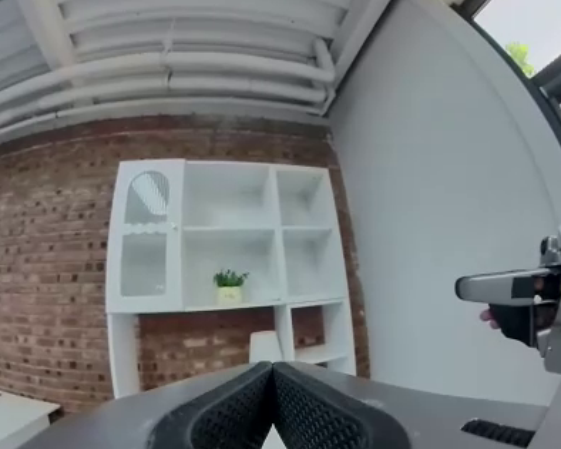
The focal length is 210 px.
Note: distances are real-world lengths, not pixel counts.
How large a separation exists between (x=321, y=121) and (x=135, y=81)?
52.78 inches

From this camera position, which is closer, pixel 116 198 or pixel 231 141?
pixel 116 198

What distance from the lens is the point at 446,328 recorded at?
753 millimetres

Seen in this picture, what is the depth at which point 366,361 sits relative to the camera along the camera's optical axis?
3.741 ft

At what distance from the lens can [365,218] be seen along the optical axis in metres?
1.323

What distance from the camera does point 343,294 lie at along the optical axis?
3.006ft

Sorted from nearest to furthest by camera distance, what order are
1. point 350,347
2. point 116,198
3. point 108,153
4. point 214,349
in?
1. point 116,198
2. point 350,347
3. point 214,349
4. point 108,153

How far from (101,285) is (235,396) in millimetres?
1254

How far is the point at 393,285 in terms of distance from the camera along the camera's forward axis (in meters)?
1.076

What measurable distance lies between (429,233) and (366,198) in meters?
0.479

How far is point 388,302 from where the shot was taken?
1098 millimetres

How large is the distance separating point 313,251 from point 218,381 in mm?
1155

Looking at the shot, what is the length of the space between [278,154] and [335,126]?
55.6 centimetres

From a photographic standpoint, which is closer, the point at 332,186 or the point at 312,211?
the point at 312,211

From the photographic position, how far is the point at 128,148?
119.4cm

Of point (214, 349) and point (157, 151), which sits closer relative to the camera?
point (214, 349)

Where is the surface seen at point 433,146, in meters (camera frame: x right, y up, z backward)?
(0.696, 0.375, -0.876)

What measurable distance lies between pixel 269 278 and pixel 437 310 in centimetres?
80.3

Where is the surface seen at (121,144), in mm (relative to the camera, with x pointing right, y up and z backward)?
(-1017, 555, -1191)

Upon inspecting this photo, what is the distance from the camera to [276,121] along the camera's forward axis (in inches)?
62.11

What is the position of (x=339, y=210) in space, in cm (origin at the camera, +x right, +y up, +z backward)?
(39.6, 10.0, -144.5)

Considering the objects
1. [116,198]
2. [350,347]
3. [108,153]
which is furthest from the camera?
[108,153]

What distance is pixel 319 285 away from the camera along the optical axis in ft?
3.704
